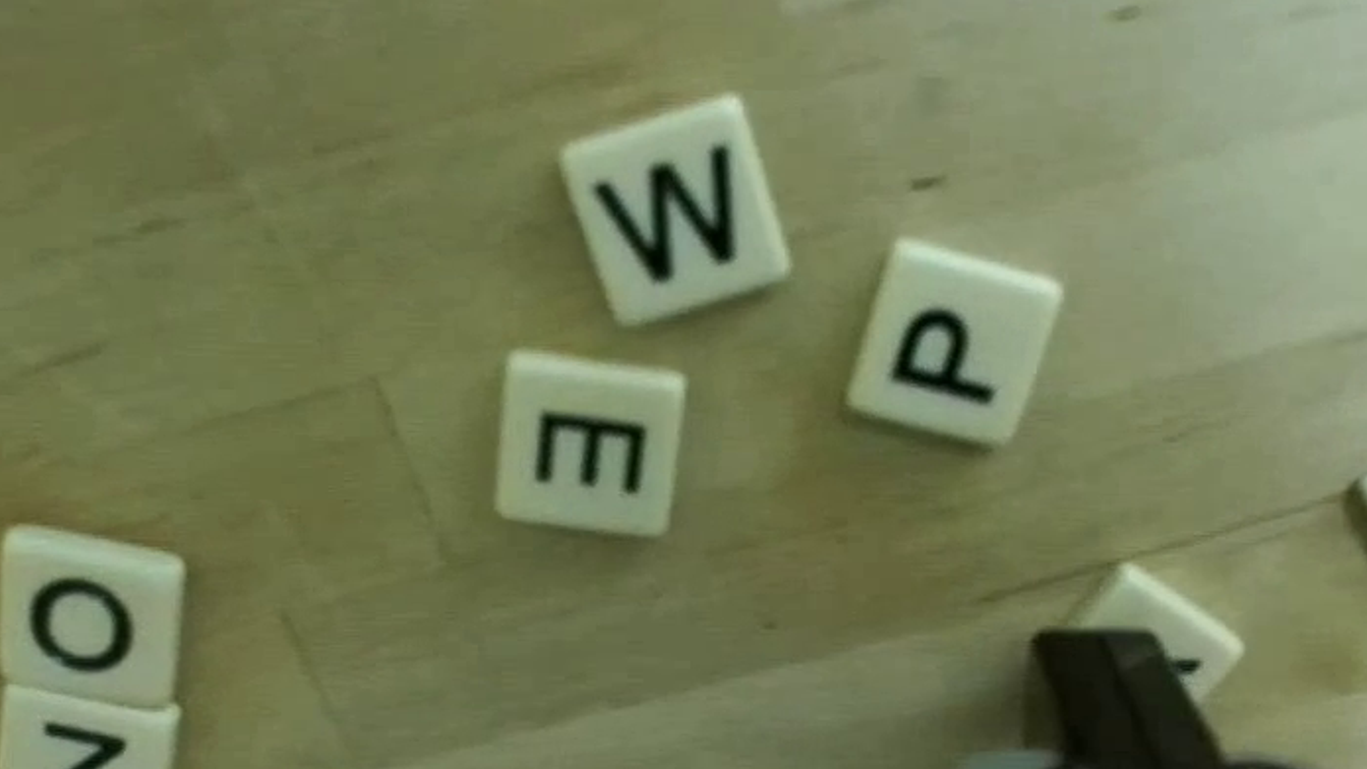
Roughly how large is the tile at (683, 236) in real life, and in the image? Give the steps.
Actual size ≈ 1.9 cm
Edge pixels: (647, 118), (705, 306)
Size in pixels = √((705 - 647)² + (306 - 118)²) = 197 px
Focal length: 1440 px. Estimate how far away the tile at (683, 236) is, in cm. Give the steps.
Distance = focal length · actual size / size in pixels = 1440 · 1.9 / 197 = 13.9 cm
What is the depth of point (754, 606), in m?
0.17
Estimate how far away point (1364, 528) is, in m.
0.17
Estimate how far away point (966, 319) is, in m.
0.15
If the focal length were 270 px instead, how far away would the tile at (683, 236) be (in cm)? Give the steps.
Distance = focal length · actual size / size in pixels = 270 · 1.9 / 197 = 2.6 cm
